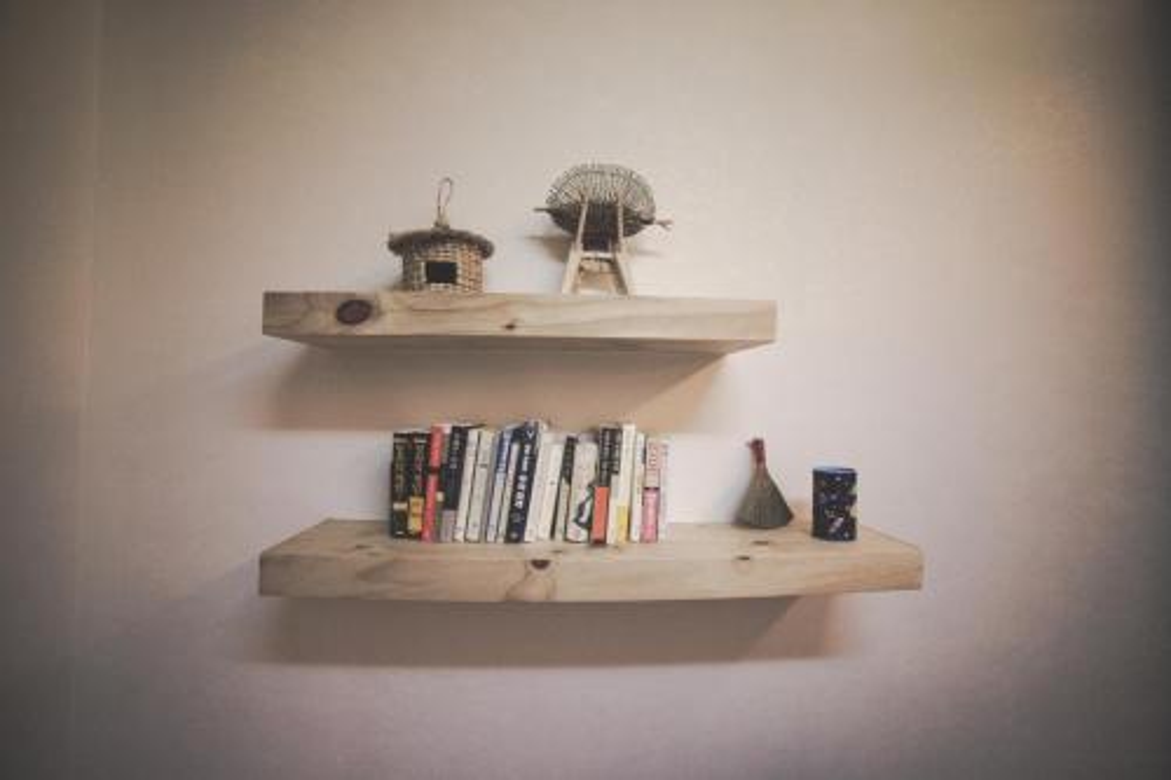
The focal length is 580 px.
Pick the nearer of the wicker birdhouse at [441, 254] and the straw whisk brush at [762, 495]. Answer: wicker birdhouse
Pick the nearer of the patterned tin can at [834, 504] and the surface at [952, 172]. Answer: patterned tin can at [834, 504]
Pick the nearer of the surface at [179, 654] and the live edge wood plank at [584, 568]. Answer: live edge wood plank at [584, 568]
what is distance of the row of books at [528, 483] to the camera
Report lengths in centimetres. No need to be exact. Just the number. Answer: 95
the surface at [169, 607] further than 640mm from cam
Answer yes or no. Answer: yes
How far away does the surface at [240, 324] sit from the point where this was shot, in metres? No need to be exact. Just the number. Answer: 1.07
